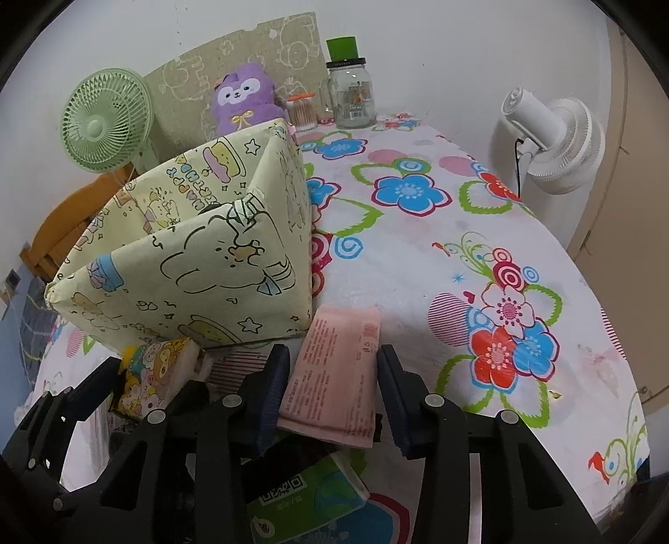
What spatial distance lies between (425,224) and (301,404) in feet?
0.573

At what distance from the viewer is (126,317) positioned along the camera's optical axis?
12.2 centimetres

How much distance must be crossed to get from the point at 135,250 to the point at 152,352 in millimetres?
61

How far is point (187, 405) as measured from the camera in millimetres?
94

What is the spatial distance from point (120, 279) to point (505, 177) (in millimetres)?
928

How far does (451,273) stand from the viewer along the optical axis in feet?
0.555

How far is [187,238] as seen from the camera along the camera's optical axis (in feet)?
0.294

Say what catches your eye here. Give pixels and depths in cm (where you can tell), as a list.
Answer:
- green lid [342, 49]
- white desk fan [556, 137]
- green tissue pack [305, 497]: 8.0 cm
- flat pink tissue pack [334, 376]: 11.3 cm

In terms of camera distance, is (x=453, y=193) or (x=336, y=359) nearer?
(x=336, y=359)

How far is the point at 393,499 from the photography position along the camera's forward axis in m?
0.091

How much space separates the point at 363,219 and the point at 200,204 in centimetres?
16.1

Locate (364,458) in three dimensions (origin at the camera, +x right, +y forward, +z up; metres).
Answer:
(0.016, 0.108, -0.086)

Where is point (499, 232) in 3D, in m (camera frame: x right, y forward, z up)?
(0.145, 0.187, 0.048)

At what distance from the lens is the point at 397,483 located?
96 mm

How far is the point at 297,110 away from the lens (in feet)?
1.386

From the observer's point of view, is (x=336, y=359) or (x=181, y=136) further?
(x=181, y=136)

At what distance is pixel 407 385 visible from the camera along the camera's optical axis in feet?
0.280

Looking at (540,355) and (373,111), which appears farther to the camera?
(373,111)
